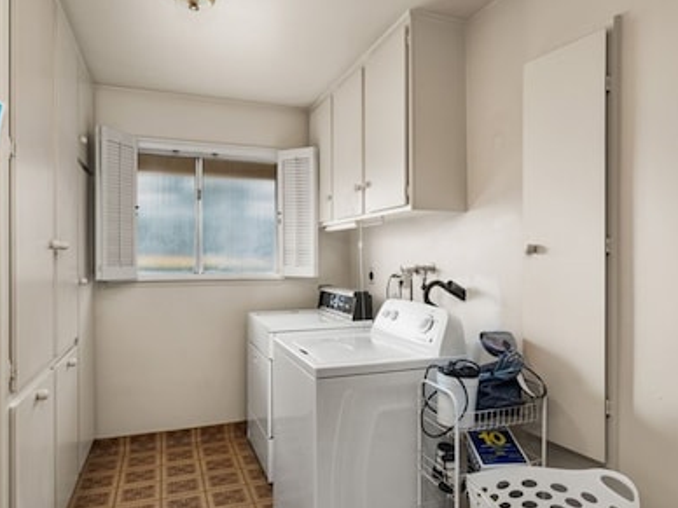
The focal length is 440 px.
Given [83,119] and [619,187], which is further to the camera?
[83,119]

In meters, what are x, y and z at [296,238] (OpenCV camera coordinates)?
(-0.33, -0.12, 3.44)

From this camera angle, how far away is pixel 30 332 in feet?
5.31

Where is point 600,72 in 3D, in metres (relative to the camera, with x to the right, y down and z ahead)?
(0.89, -0.62, 1.45)

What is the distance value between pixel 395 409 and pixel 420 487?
1.06ft

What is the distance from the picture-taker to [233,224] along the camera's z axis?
11.6 feet

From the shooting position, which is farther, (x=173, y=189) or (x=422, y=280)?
(x=173, y=189)

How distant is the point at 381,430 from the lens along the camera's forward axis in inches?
66.3

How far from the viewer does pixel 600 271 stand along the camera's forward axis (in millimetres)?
1447

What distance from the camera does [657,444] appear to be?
4.32 feet

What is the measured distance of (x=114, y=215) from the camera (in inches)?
116

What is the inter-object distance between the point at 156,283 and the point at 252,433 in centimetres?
130

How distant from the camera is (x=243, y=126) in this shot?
11.4 ft

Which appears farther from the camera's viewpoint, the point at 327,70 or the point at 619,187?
the point at 327,70

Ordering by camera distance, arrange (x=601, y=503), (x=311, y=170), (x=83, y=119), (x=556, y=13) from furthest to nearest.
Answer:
(x=311, y=170) → (x=83, y=119) → (x=556, y=13) → (x=601, y=503)

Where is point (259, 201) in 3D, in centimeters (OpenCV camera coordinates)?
(-65, -43, 361)

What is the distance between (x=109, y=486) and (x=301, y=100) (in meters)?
2.87

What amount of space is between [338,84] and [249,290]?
1.68m

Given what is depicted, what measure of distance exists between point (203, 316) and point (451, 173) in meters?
2.20

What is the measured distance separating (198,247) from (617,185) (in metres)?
2.86

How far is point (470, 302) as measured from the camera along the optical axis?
211 centimetres

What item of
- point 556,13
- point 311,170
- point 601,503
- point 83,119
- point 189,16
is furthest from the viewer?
point 311,170

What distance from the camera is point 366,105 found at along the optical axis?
2.53 metres
